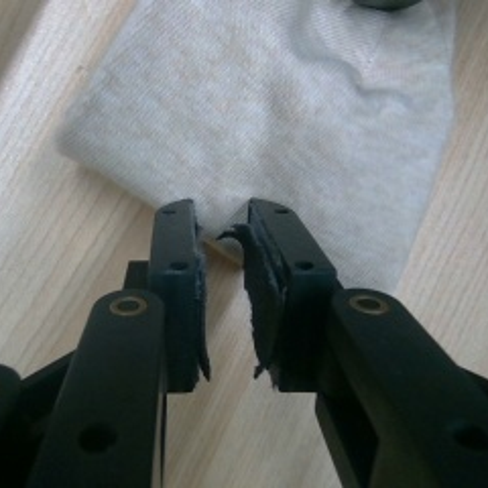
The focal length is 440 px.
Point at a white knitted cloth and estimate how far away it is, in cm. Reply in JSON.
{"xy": [273, 100], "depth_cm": 9.8}
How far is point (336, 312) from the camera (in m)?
0.070
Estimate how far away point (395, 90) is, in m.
0.106
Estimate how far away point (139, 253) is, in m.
0.117
